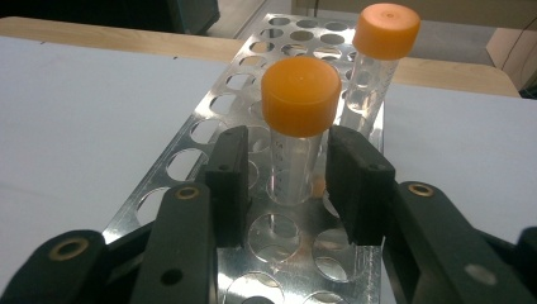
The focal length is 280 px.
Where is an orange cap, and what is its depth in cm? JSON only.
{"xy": [300, 81], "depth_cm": 6.9}
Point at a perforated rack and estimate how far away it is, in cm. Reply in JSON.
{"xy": [296, 265], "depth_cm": 9.4}
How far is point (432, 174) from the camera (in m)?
0.213
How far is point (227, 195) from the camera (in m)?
0.075
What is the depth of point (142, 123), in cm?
25.8
